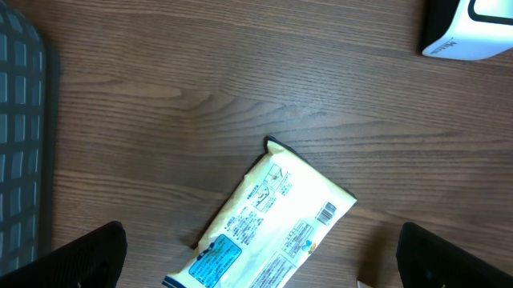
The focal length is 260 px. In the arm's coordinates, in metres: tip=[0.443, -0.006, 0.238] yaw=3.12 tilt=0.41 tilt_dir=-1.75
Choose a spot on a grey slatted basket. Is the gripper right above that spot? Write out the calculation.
Grey slatted basket: pixel (29, 58)
Going straight down, the gripper lands at: (243, 160)
Offset right in the picture ≈ -0.213 m
Offset up in the picture ≈ 0.107 m
Picture right, in the arm's axes = (cos(yaw), sin(yaw)) = (cos(3.12), sin(3.12)) = (-1.000, 0.022)
Picture up, in the arm's axes = (-sin(yaw), cos(yaw)) = (-0.022, -1.000)
Move = offset right * picture right + offset up * picture up = -0.213 * (-1.000, 0.022) + 0.107 * (-0.022, -1.000) = (0.211, -0.112) m
New position = tip + move = (0.443, -0.006) + (0.211, -0.112) = (0.654, -0.118) m
Length of the move = sqrt(0.211^2 + (-0.112)^2) = 0.239 m
Lined up (within 0.02 m)? 0.239 >= 0.02, so no
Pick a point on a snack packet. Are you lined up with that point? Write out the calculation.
Snack packet: pixel (285, 206)
Going straight down, the gripper lands at: (243, 160)
Offset right in the picture ≈ 0.051 m
Offset up in the picture ≈ -0.053 m
Picture right, in the arm's axes = (cos(yaw), sin(yaw)) = (cos(3.12), sin(3.12)) = (-1.000, 0.022)
Picture up, in the arm's axes = (-sin(yaw), cos(yaw)) = (-0.022, -1.000)
Move = offset right * picture right + offset up * picture up = 0.051 * (-1.000, 0.022) + (-0.053) * (-0.022, -1.000) = (-0.050, 0.054) m
New position = tip + move = (0.443, -0.006) + (-0.050, 0.054) = (0.393, 0.048) m
Length of the move = sqrt((-0.050)^2 + 0.054^2) = 0.074 m
Lined up (within 0.02 m)? 0.074 >= 0.02, so no
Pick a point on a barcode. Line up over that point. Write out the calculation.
Barcode: pixel (326, 214)
Going straight down, the gripper lands at: (243, 160)
Offset right in the picture ≈ 0.098 m
Offset up in the picture ≈ -0.060 m
Picture right, in the arm's axes = (cos(yaw), sin(yaw)) = (cos(3.12), sin(3.12)) = (-1.000, 0.022)
Picture up, in the arm's axes = (-sin(yaw), cos(yaw)) = (-0.022, -1.000)
Move = offset right * picture right + offset up * picture up = 0.098 * (-1.000, 0.022) + (-0.060) * (-0.022, -1.000) = (-0.097, 0.062) m
New position = tip + move = (0.443, -0.006) + (-0.097, 0.062) = (0.346, 0.056) m
Length of the move = sqrt((-0.097)^2 + 0.062^2) = 0.115 m
Lined up before the move (within 0.02 m)? 0.115 >= 0.02, so no
